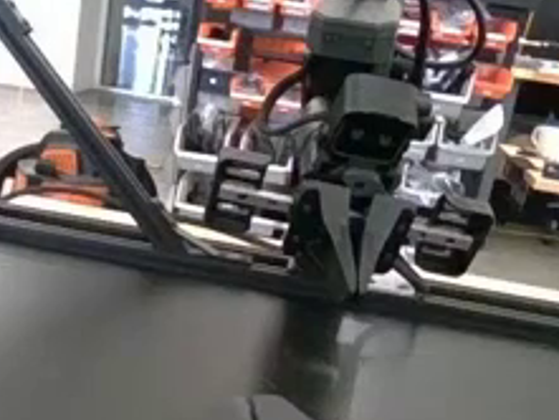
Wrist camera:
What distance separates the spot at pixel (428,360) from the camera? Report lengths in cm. It's about 64.2 cm away.
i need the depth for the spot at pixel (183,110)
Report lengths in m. Maybe 2.347 m.
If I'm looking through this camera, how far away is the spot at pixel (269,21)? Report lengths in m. 2.255 m, roughly.
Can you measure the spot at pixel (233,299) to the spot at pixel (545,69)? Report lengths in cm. It comes to 309.5 cm.
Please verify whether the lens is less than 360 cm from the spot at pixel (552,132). Yes.
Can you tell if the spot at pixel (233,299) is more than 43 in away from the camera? No.
